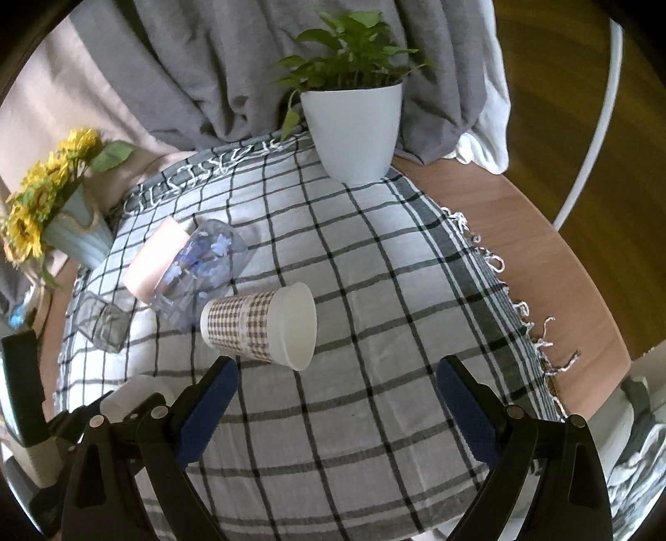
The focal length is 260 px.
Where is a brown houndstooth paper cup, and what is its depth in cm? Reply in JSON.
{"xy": [258, 329], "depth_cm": 18.4}
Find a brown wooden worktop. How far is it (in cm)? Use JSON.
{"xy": [541, 233], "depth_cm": 29.0}
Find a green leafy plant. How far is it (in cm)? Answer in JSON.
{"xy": [354, 129], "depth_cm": 27.9}
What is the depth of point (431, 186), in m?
0.358
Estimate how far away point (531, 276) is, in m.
0.253
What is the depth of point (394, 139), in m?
0.321
